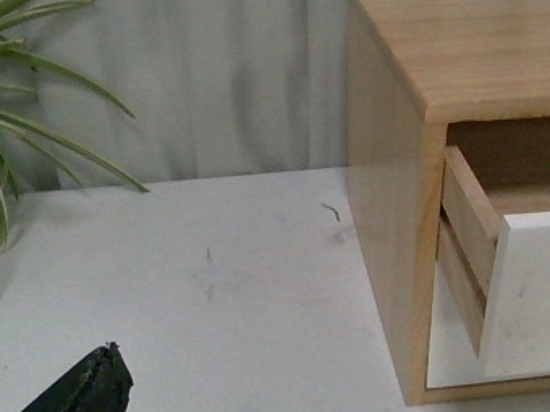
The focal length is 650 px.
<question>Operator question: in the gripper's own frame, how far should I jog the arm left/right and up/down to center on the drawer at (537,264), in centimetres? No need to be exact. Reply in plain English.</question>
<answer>It's 8 centimeters right and 7 centimeters down.</answer>
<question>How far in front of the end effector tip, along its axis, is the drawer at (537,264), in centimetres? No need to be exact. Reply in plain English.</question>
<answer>Approx. 12 centimeters.</answer>
